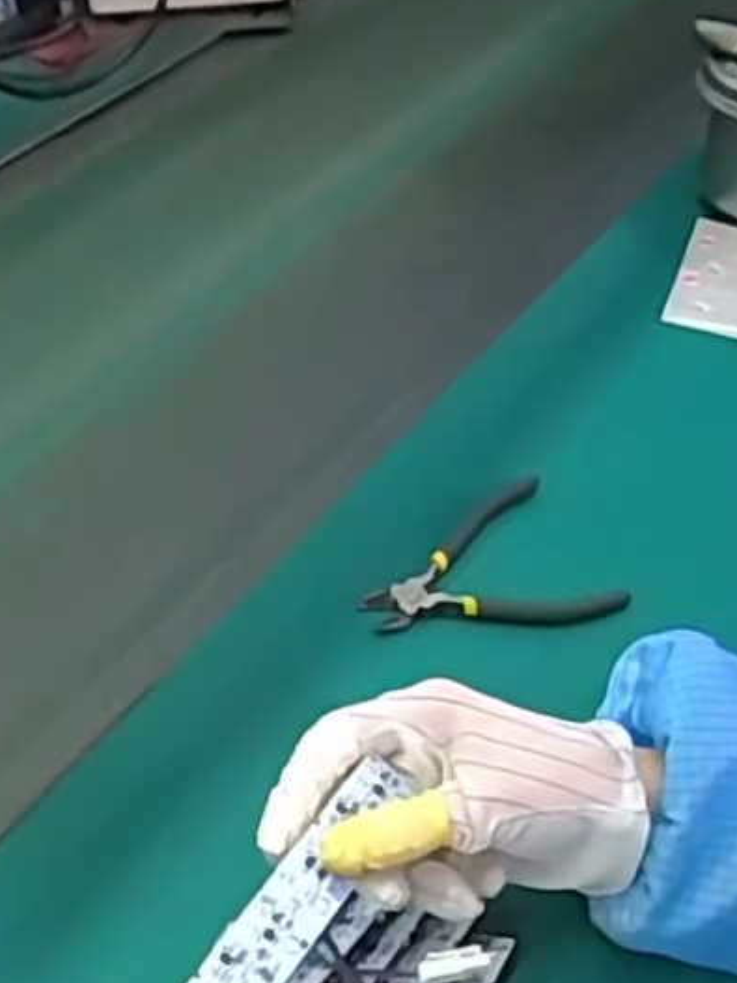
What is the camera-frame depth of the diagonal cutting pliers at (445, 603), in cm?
59.4
